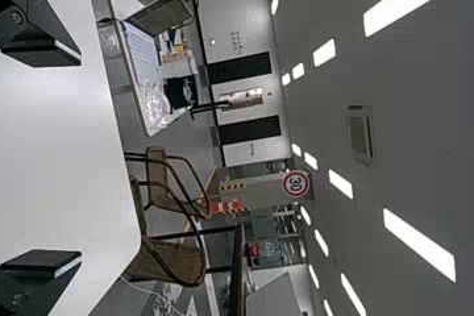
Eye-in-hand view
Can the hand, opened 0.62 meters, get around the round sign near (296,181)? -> Yep.
